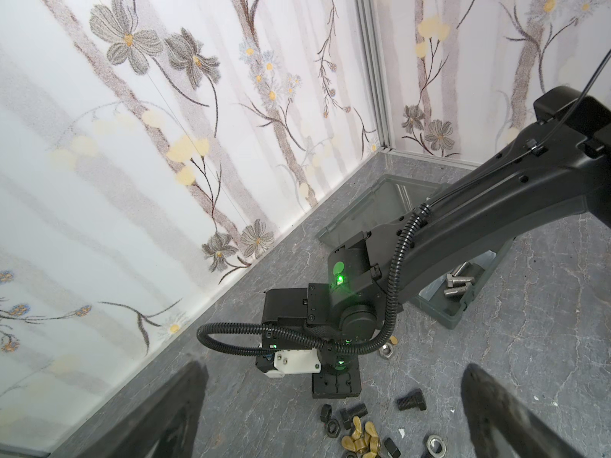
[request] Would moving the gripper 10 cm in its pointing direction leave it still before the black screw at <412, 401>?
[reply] yes
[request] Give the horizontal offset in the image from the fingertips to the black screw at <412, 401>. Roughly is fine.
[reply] It comes to 5 in to the right.
